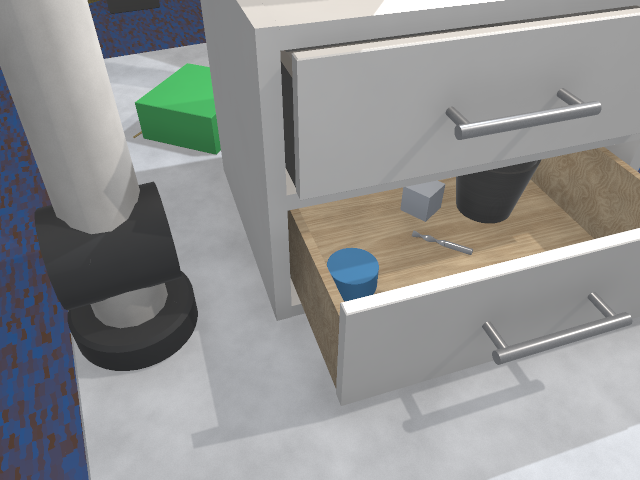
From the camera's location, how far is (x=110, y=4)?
133.55 inches

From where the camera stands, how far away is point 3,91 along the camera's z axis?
2633mm

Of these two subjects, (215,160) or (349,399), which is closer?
(349,399)

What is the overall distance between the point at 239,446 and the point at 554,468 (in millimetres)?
247

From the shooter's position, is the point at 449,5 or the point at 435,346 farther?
the point at 435,346

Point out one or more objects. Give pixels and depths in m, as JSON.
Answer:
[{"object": "cylinder", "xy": [354, 272], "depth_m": 0.513}]

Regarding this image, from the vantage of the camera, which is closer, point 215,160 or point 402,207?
point 402,207

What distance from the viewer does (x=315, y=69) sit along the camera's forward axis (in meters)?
0.355

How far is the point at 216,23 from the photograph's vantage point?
1.620 ft

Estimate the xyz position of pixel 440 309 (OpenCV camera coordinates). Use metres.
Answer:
(0.088, 0.051, 0.393)

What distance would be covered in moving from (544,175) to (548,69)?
0.253 metres

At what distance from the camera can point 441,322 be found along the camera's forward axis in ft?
1.329

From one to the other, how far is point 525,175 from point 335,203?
0.211 m

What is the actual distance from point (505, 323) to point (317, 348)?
17.0cm

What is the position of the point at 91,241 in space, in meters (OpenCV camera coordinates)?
(-0.174, 0.001, 0.408)

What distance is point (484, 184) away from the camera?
566 millimetres

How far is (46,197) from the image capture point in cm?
200.3

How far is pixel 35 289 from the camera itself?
1.657 metres
